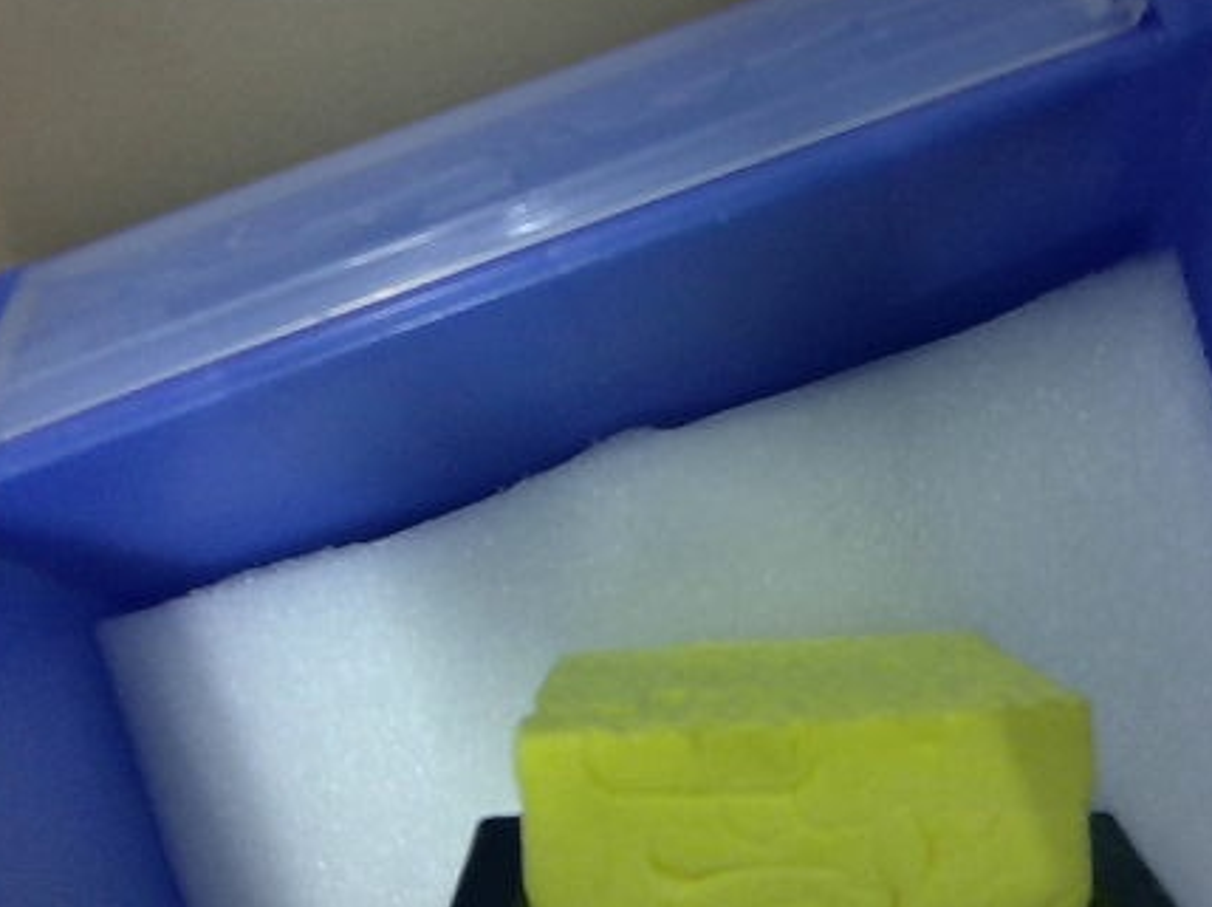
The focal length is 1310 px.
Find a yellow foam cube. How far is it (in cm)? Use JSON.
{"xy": [812, 863], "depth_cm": 12.7}
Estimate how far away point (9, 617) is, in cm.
17.3
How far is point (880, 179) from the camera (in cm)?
16.0
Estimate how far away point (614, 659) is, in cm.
18.3
